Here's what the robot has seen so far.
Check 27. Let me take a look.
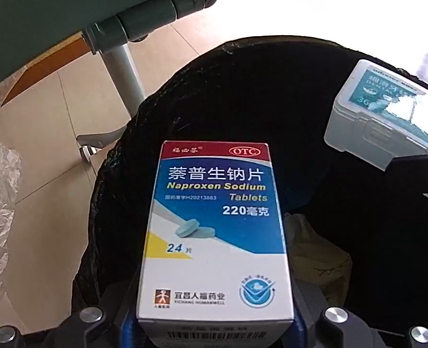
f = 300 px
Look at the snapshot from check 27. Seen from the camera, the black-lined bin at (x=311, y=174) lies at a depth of 0.270 metres.
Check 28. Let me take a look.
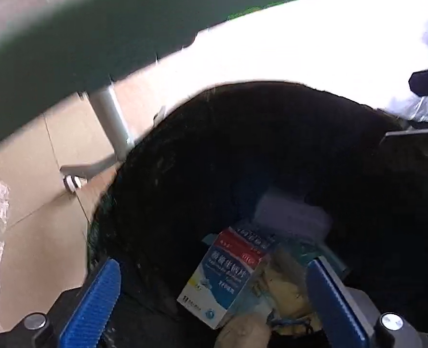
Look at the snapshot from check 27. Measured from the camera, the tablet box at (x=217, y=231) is 0.093 metres away.
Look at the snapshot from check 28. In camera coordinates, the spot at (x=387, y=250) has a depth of 0.221 metres.
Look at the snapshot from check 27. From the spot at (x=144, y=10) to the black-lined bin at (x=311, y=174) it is 0.203 metres.
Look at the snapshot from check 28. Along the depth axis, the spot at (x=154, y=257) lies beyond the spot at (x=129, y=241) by 0.033 metres.
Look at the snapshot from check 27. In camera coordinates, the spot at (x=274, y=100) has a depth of 0.205 metres.
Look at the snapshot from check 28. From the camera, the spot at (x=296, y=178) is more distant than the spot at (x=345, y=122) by 0.061 metres.
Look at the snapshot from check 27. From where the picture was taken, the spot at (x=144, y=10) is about 0.189 metres away.
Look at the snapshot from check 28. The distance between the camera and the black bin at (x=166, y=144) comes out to 0.193 metres.
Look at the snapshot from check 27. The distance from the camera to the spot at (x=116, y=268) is 0.129 metres.
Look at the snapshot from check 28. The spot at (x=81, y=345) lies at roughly 0.069 metres from the camera.
